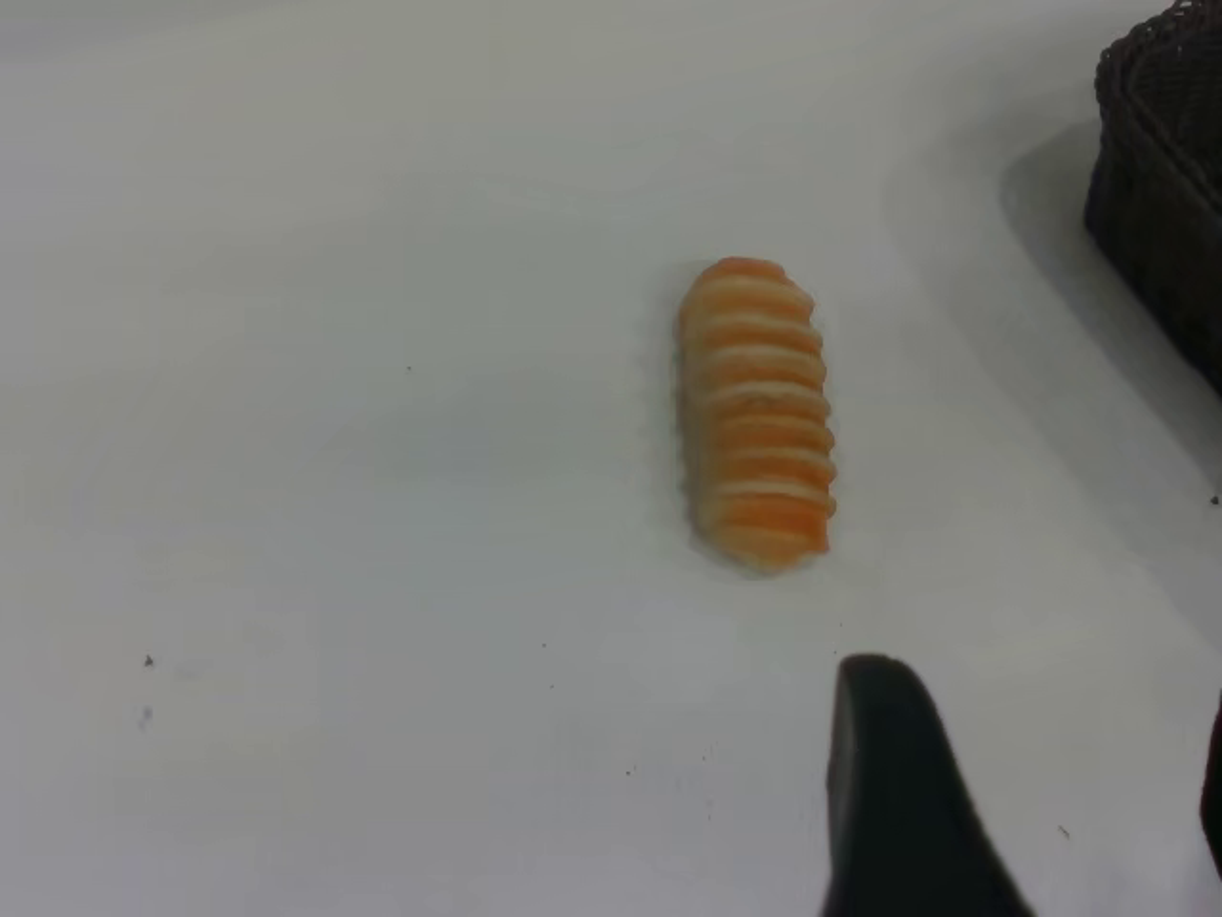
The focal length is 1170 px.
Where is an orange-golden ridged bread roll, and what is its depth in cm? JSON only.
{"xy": [757, 409], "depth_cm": 49.5}
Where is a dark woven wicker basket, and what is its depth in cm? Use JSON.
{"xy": [1156, 186], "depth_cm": 53.0}
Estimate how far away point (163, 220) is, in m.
0.541
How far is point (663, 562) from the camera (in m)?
0.506
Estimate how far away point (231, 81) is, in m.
0.580
